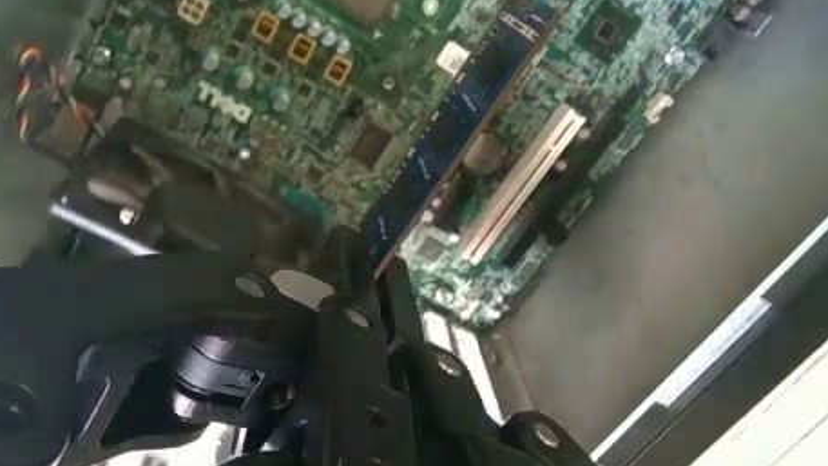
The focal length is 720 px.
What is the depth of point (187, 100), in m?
0.34
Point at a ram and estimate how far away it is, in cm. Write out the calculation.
Location: (473, 106)
Edge pixels: (369, 260), (537, 2)
Apparent span = sqrt((537 - 369)**2 + (260 - 2)**2) = 308 px
True span ~ 6.0 cm
Depth = focal length * true span / apparent span = 720 * 6.0 / 308 = 14.0 cm
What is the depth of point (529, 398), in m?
0.34
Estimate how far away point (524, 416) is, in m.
0.12
